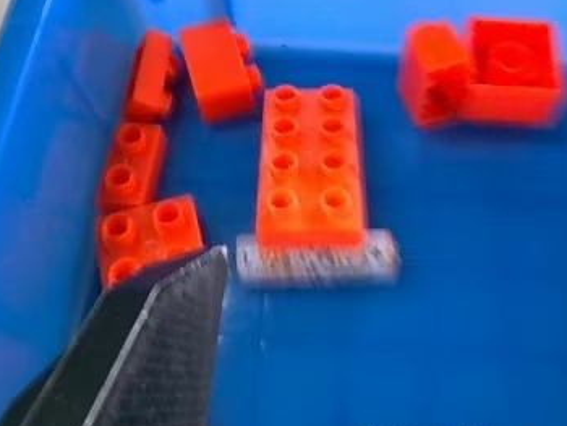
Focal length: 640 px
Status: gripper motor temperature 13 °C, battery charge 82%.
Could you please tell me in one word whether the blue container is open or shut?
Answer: Open
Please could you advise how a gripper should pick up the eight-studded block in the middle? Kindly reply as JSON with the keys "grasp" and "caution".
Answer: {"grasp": "close the jaws on the two long sides and lift straight up", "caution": "avoid knocking the pale bar next to it"}
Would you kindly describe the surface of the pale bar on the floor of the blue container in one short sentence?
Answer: It looks whitish and scuffed, with streaky darker and brownish marks.
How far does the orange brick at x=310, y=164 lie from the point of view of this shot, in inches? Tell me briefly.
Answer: 8 inches from the camera.
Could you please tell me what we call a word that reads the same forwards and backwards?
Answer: A palindrome
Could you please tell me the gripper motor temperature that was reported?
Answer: The gripper motor temperature was reported as 13 °C.
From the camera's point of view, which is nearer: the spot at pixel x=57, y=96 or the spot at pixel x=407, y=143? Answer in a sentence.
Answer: It looks like the spot at pixel x=57, y=96 is nearer.
